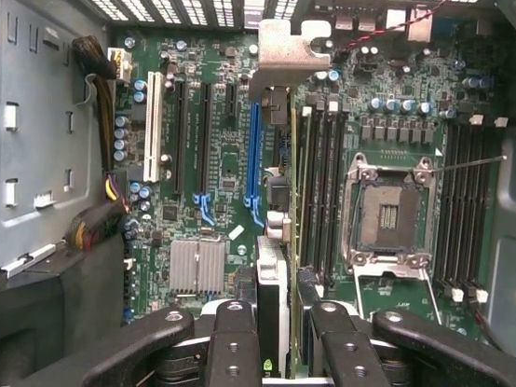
Comparing the empty CPU socket and the gpu, the smaller distance from the camera belongs to the gpu.
Width-wise, the empty CPU socket comes in at 50 millimetres.
In this image, the depth of the motherboard is roughly 303 millimetres.
